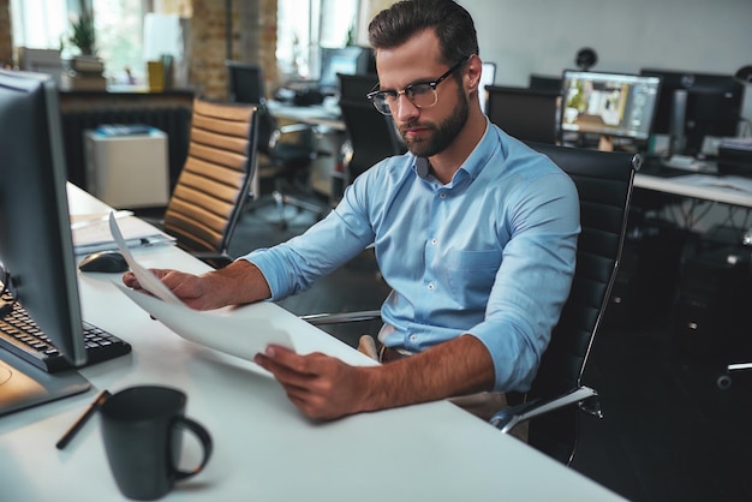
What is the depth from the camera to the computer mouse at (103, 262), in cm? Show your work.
Edges: (78, 265), (127, 265)
Actual size parallel to the image plane ~ 10.6 cm
Size in the image = 127 - 78 = 49 px
Focal length ~ 660 px
Distance = focal length * actual size / size in the image = 660 * 10.6 / 49 = 142.8 cm
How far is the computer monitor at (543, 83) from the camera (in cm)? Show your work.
Edges: (529, 81), (562, 85)
Actual size parallel to the image plane ~ 22.3 cm
Size in the image = sqrt((562 - 529)**2 + (85 - 81)**2) = 33 px
Distance = focal length * actual size / size in the image = 660 * 22.3 / 33 = 446.0 cm
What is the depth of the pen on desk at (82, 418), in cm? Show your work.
Edges: (109, 391), (57, 449)
Actual size parallel to the image plane ~ 9.9 cm
Size in the image = sqrt((109 - 57)**2 + (449 - 391)**2) = 78 px
Distance = focal length * actual size / size in the image = 660 * 9.9 / 78 = 83.8 cm
